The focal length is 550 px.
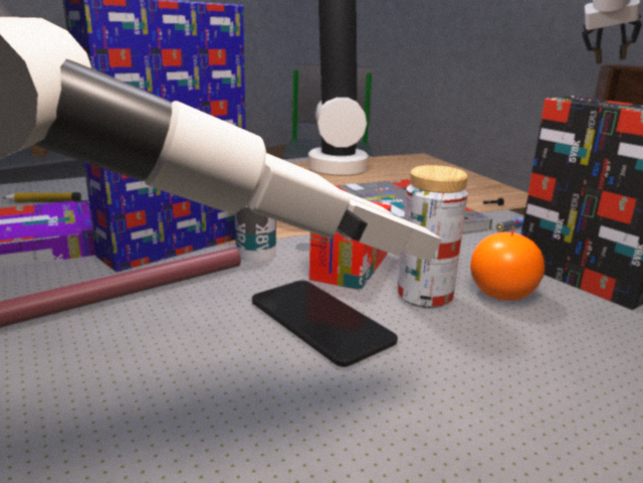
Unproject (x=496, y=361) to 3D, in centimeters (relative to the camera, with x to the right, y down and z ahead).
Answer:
(16.2, 11.1, 50.1)

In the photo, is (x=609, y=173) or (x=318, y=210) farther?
(x=609, y=173)

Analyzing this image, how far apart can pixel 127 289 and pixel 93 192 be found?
13.5cm

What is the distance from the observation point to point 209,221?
28.31 inches

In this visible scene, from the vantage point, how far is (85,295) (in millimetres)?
560

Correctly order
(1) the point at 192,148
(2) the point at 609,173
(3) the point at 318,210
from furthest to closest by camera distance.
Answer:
(2) the point at 609,173, (3) the point at 318,210, (1) the point at 192,148

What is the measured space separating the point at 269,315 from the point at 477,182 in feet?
2.20

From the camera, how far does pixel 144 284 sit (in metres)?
0.59

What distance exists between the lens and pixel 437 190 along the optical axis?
540 mm

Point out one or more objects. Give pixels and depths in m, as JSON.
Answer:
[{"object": "hammer", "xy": [93, 291], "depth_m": 0.564}, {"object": "box", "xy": [610, 193], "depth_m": 0.596}, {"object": "jar", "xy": [442, 217], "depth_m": 0.548}, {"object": "marker", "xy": [45, 197], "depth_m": 0.877}]

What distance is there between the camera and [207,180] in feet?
0.92

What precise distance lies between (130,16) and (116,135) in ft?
1.26

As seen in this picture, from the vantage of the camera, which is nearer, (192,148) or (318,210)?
(192,148)

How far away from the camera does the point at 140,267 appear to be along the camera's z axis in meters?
0.67

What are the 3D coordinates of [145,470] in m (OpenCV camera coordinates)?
(-0.118, 0.153, 0.368)

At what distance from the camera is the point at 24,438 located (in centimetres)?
39.3

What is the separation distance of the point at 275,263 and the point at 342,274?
104mm

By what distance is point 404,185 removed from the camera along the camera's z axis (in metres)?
0.99
